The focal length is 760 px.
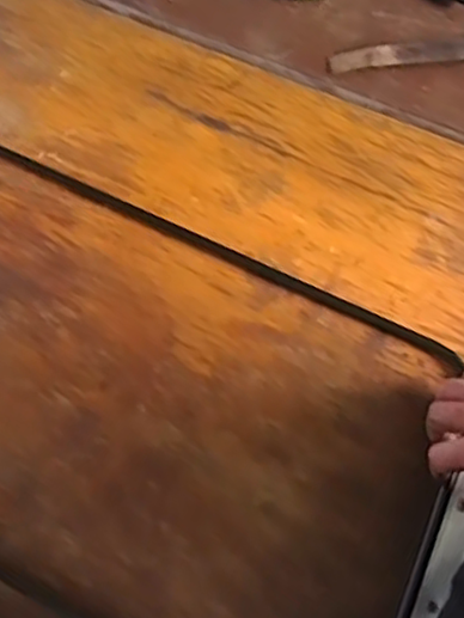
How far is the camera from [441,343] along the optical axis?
719mm

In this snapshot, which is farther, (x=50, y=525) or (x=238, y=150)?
(x=238, y=150)

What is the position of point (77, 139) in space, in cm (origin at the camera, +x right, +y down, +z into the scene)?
(-16.9, -18.6, 82.6)

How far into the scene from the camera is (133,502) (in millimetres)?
689

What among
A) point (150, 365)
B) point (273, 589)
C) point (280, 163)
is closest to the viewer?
point (273, 589)

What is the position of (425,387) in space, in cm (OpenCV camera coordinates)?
(17.9, 7.1, 70.7)

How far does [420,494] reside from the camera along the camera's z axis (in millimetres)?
678

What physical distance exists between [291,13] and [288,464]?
0.522m

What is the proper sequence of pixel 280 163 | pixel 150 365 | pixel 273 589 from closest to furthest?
pixel 273 589, pixel 150 365, pixel 280 163

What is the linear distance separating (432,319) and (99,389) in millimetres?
318

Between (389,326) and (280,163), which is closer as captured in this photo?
(389,326)

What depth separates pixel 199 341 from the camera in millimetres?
734

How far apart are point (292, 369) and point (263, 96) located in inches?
12.39

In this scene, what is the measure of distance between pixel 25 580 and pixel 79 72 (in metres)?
0.521

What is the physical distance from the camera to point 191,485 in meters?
0.692

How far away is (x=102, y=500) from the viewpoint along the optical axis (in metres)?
0.690

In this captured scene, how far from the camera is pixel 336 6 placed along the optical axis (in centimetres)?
87.0

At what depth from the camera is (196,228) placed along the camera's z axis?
2.567 feet

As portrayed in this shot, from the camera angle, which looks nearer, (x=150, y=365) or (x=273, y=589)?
(x=273, y=589)

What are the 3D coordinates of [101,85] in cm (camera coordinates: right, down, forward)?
(-15.0, -25.5, 85.2)

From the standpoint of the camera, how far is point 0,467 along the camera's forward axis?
70.6 cm

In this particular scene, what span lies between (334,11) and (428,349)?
0.428 m

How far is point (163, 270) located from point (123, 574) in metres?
0.269
